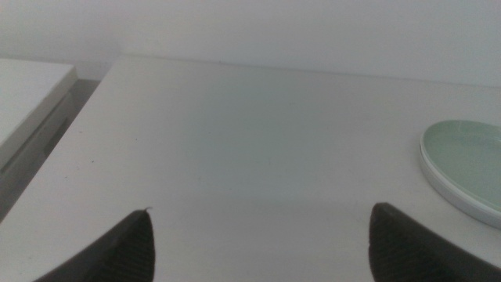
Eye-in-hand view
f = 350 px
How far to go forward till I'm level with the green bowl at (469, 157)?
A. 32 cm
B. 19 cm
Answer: A
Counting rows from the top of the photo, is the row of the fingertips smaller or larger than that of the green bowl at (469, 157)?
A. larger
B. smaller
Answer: A
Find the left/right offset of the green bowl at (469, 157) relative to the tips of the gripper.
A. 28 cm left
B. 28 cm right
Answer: B
